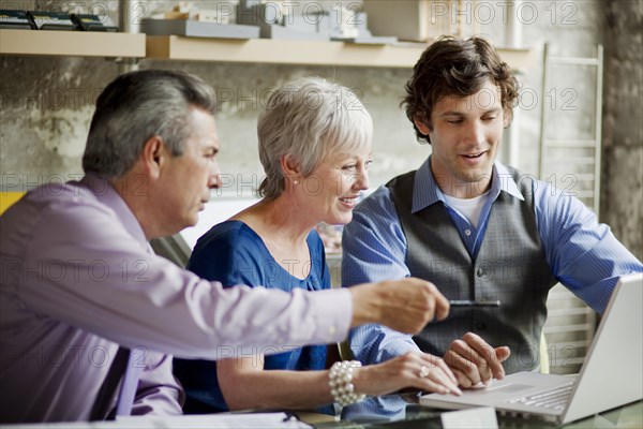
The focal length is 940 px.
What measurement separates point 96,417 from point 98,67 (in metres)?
2.17

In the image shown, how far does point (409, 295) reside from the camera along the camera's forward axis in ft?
4.78

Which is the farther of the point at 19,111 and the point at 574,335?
the point at 574,335

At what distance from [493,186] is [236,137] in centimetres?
157

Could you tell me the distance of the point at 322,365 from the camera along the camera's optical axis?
220cm

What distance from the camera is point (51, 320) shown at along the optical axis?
5.01 ft

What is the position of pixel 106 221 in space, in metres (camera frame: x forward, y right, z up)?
(1.46, -0.33, -0.01)

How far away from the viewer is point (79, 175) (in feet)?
11.7

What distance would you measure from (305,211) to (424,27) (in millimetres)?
1758

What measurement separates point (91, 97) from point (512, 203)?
1.77 meters

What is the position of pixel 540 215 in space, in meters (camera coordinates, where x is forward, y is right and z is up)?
(2.52, 0.59, 0.00)

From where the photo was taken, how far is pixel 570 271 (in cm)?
245

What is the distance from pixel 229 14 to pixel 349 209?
5.46 feet

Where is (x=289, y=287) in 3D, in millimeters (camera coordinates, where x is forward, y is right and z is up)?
(2137, -72, -166)

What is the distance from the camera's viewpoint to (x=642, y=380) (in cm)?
182

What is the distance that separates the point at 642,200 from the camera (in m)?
4.33

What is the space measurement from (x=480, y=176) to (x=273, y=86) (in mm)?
1579

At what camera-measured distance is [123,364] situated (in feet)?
5.39

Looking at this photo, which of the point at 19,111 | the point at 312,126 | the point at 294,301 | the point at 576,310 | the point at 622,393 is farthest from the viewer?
the point at 576,310

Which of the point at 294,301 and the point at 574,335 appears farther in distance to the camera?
the point at 574,335

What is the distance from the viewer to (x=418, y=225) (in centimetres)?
249

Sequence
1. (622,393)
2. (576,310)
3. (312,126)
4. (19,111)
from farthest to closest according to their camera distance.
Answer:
(576,310)
(19,111)
(312,126)
(622,393)

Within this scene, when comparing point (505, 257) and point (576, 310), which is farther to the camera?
point (576, 310)
